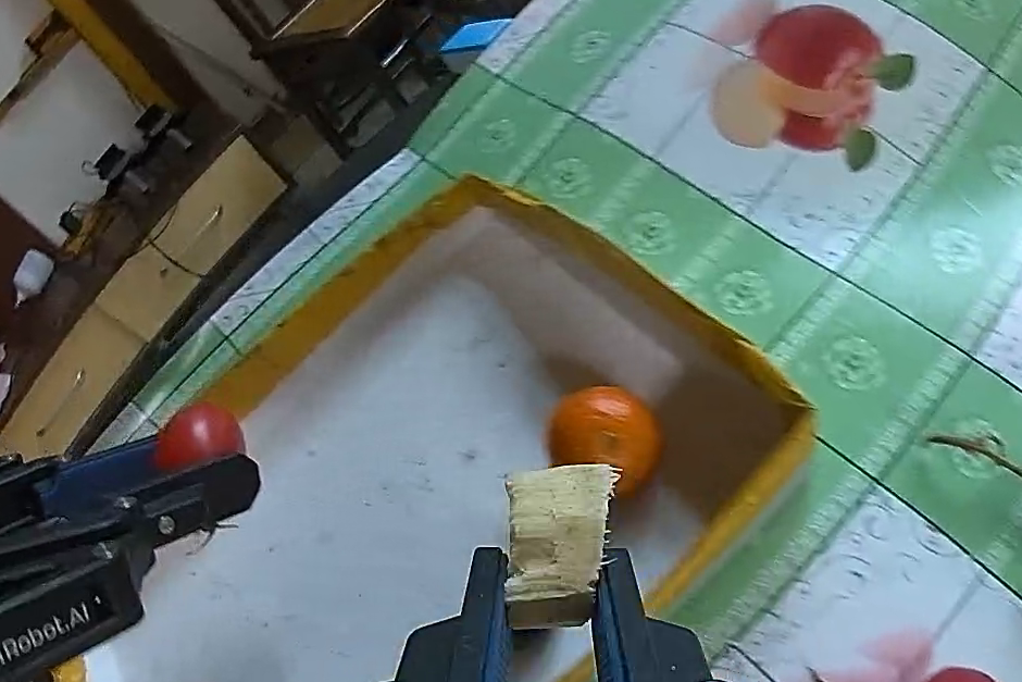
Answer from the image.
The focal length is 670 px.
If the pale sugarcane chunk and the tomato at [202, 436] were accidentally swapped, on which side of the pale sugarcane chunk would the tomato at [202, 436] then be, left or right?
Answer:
right
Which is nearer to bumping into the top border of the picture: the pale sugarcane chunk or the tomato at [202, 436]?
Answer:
the tomato
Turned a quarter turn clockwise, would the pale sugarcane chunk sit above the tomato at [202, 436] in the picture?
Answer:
no
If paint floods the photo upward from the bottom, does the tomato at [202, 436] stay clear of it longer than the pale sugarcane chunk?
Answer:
yes
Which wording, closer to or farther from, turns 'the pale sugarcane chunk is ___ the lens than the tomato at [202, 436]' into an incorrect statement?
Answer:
farther from
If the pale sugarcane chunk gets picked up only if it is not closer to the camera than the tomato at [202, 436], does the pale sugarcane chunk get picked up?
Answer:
no
